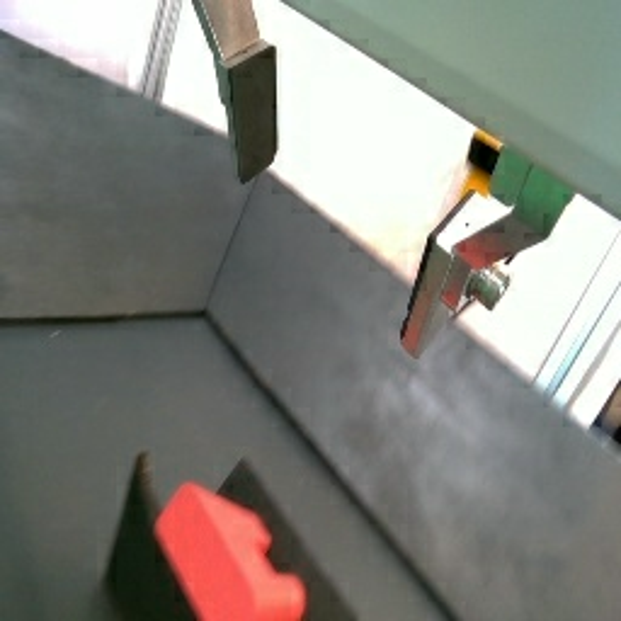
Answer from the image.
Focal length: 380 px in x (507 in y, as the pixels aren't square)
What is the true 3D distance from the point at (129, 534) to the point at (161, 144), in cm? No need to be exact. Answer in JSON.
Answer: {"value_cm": 37}
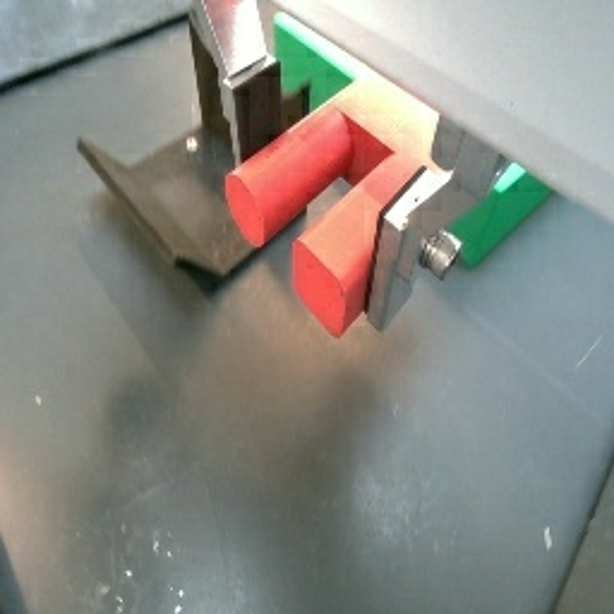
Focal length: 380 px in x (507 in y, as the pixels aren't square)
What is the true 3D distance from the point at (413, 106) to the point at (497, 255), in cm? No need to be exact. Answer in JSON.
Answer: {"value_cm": 14}
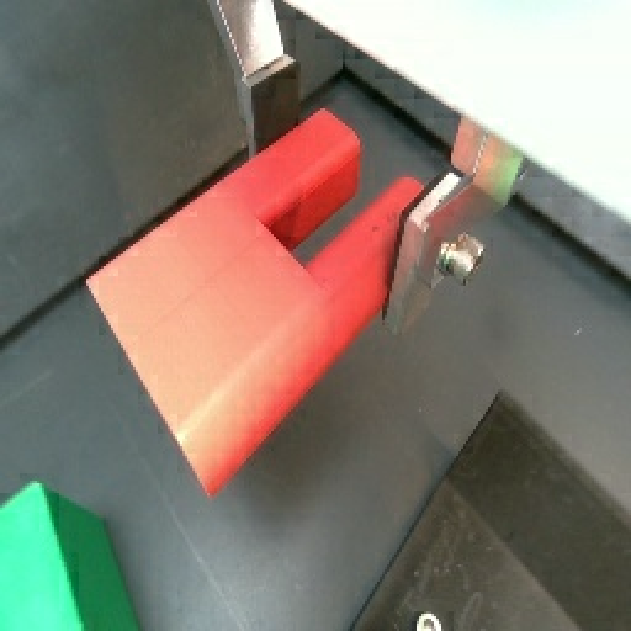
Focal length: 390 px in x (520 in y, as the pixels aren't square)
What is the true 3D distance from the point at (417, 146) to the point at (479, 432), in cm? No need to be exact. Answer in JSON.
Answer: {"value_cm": 18}
